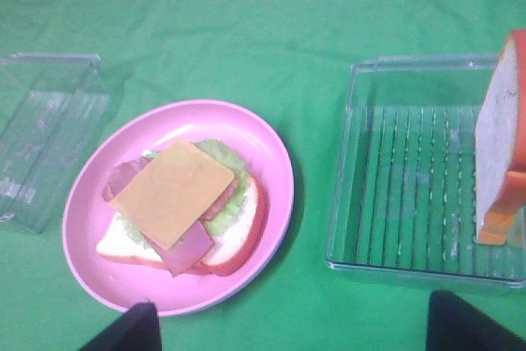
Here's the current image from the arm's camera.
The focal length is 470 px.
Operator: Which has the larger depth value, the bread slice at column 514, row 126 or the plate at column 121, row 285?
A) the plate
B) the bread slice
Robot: A
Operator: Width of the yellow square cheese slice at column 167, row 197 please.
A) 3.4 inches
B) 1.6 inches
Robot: A
